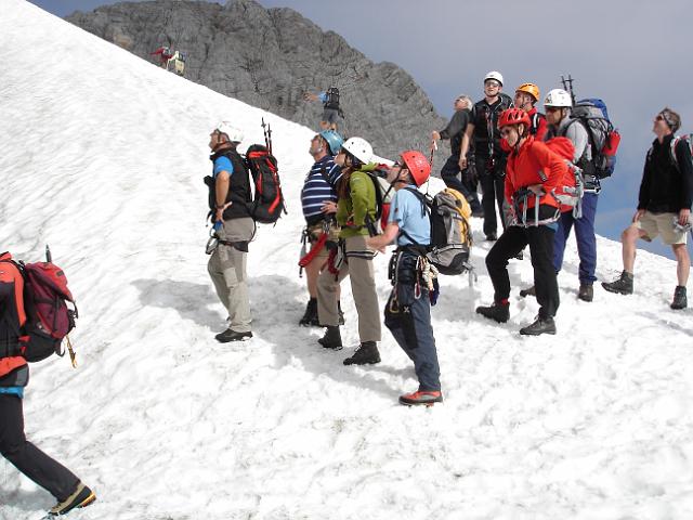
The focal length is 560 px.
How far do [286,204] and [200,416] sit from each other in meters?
8.95

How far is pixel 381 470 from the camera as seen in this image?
5395mm

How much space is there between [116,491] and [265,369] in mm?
2381

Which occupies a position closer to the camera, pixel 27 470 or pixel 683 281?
pixel 27 470

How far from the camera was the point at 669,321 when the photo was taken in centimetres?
821

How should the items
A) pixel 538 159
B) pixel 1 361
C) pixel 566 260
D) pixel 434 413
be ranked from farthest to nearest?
pixel 566 260
pixel 538 159
pixel 434 413
pixel 1 361

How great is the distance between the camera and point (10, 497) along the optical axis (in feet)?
18.9

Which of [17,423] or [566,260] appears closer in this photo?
[17,423]

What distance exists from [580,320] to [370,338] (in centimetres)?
311

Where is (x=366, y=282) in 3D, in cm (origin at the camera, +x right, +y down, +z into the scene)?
(26, 28, 719)

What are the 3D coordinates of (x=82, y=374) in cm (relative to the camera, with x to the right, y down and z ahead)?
(-366, 159, 779)

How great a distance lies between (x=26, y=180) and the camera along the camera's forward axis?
15570 mm

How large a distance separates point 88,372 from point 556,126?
775 cm

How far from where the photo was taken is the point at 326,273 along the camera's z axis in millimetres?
7750

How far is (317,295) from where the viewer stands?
7.83 m

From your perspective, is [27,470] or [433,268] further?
[433,268]

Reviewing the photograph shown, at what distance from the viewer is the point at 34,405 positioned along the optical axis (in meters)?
7.30

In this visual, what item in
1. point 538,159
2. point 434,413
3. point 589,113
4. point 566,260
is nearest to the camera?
point 434,413

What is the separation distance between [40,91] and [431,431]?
24.1 meters

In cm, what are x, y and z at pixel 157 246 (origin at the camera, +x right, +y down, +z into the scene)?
(-390, -28, 1159)

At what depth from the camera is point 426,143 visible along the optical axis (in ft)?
230

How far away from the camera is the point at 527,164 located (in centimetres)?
761

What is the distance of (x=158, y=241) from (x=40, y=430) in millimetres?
5652
